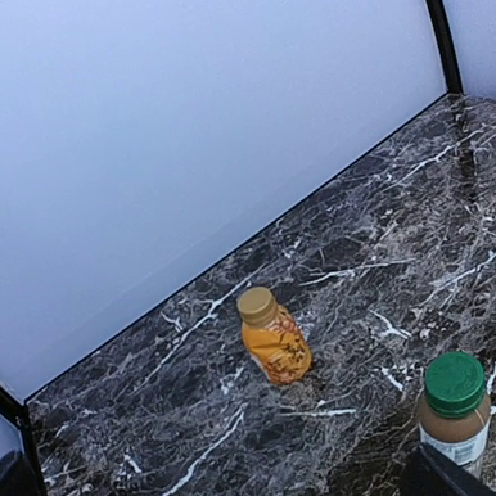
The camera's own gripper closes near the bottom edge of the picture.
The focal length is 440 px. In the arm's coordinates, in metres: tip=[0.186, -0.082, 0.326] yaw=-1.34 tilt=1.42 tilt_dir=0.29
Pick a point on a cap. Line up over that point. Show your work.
Cap: at (454, 378)
Going straight down, the gripper lands: below the picture
Error right in the picture ≈ 0.094 m
Error up in the picture ≈ 0.104 m
Picture right, in the arm's axes = (cos(yaw), sin(yaw)) = (cos(-1.34), sin(-1.34)) = (0.229, -0.973)
Picture up, in the arm's axes = (-sin(yaw), cos(yaw)) = (0.973, 0.229)
Move = error right × picture right + error up × picture up = 0.094 × (0.229, -0.973) + 0.104 × (0.973, 0.229) = (0.123, -0.068) m
New position = tip + move = (0.186, -0.082) + (0.123, -0.068) = (0.309, -0.150) m
Distance to move = √(0.123² + (-0.068)²) = 0.141 m
Lined up already (within 0.02 m)? 0.141 ≥ 0.02, so no
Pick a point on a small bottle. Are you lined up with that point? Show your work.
Small bottle: at (274, 339)
Going straight down, the gripper lands: below the picture
Error right in the picture ≈ -0.036 m
Error up in the picture ≈ 0.280 m
Picture right, in the arm's axes = (cos(yaw), sin(yaw)) = (cos(-1.34), sin(-1.34)) = (0.229, -0.973)
Picture up, in the arm's axes = (-sin(yaw), cos(yaw)) = (0.973, 0.229)
Move = error right × picture right + error up × picture up = -0.036 × (0.229, -0.973) + 0.280 × (0.973, 0.229) = (0.264, 0.099) m
New position = tip + move = (0.186, -0.082) + (0.264, 0.099) = (0.450, 0.017) m
Distance to move = √(0.264² + 0.099²) = 0.282 m
Lined up (within 0.02 m)? 0.282 ≥ 0.02, so no
